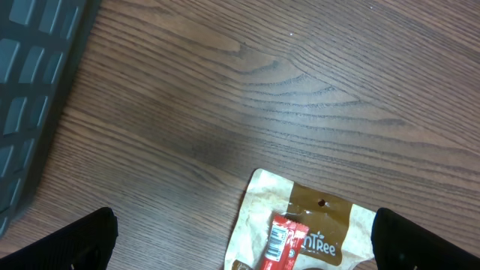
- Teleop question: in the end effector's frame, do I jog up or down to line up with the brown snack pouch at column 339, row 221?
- Down
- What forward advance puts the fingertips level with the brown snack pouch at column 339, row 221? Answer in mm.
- 120 millimeters
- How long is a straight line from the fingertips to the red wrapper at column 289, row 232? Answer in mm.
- 154 millimeters
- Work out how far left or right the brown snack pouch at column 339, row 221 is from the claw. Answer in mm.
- Right by 104 millimeters
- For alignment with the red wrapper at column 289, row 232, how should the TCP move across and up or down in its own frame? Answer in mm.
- Right by 46 millimeters / down by 111 millimeters
